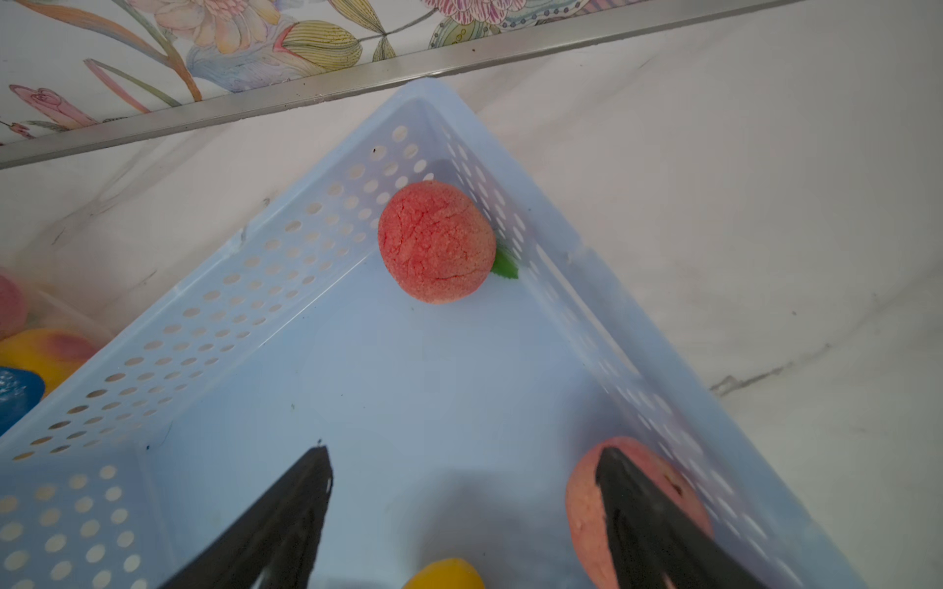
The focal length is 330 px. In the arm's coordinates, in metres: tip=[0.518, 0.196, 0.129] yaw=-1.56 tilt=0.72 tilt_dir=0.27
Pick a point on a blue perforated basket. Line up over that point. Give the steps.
Blue perforated basket: pixel (457, 401)
Spot straight below the gripper: (500, 415)
Gap right in the image ~ -0.027 m
Gap up in the image ~ 0.007 m
Image right, in the arm's axes = (cos(yaw), sin(yaw)) = (cos(-1.56), sin(-1.56)) = (0.011, -1.000)
Image up, in the arm's axes = (-sin(yaw), cos(yaw)) = (1.000, 0.011)
Move = gap right * image right + gap up * image up = -0.027 * (0.011, -1.000) + 0.007 * (1.000, 0.011) = (0.007, 0.027) m
Target = tip + move = (0.518, 0.196) + (0.007, 0.027) = (0.525, 0.223) m
Length of the move = sqrt(0.007**2 + 0.027**2) = 0.028 m
Lined up to begin with (within 0.02 m)? 0.028 >= 0.02, so no
